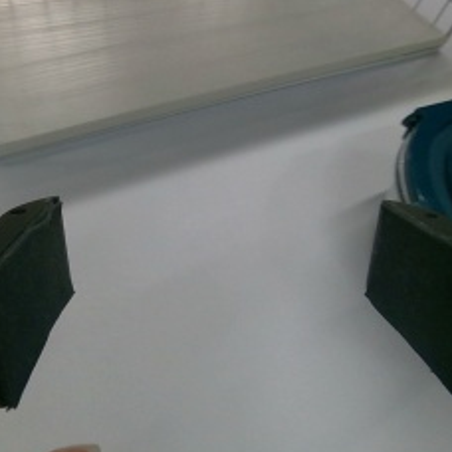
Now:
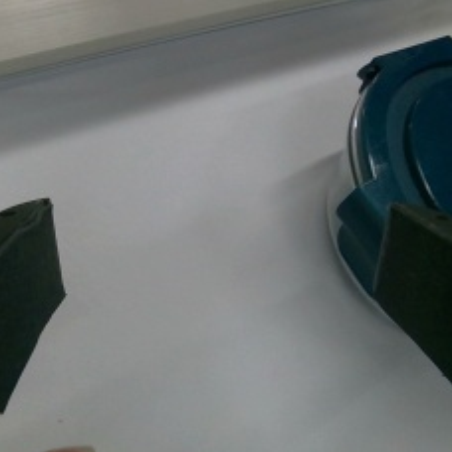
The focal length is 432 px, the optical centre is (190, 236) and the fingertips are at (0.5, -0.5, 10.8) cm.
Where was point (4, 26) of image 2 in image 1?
[39, 106]
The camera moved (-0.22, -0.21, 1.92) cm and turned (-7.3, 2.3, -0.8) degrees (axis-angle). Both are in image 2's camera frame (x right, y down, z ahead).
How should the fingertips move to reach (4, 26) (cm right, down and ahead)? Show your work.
Match in image 1: (39, 106)
Lens distortion: small
With the camera's turn undone = (39, 106) rotated by (7.3, -2.3, 0.8) degrees = (14, 38)
Disparity in y = 38 - 26 = 12 px
Pixels from centre = 38 - 236 = -198 px
Depth = (focal length * move down - pixels from centre * move ahead) / disparity = (432 * (-0.21) - (-198) * 1.92) / 12 = (-90.72 - (-380.16)) / 12 = 289.44 / 12 = 24.1 cm
Right of the camera = (x - centre x) * depth / focal length = (4 - 190) * 24.1 / 432 = -10.4 cm
Down from the camera = (y - centre y) * depth / focal length = (26 - 236) * 24.1 / 432 = -11.7 cm
Offset = (right, down, depth) - fingertips = (-10.4, -11.7, 24.1) - (0.5, -0.5, 10.8) = (-10.9, -11.2, 13.3) cm
Would the fingertips close on that exact spot? no
